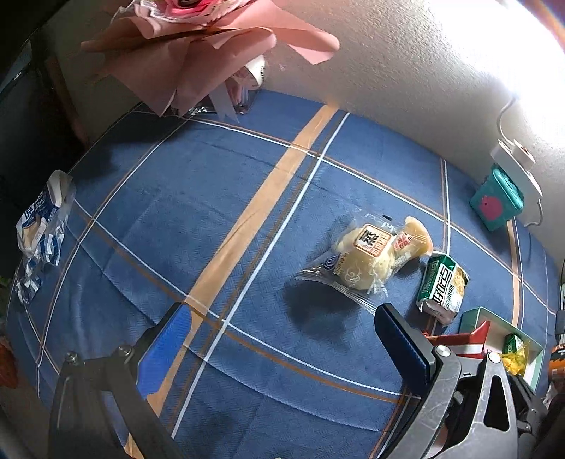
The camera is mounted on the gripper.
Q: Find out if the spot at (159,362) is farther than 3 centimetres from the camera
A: yes
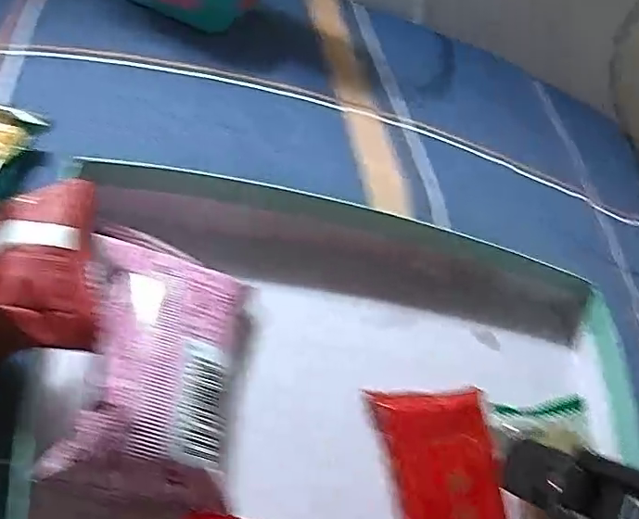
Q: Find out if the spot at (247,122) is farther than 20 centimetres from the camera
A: yes
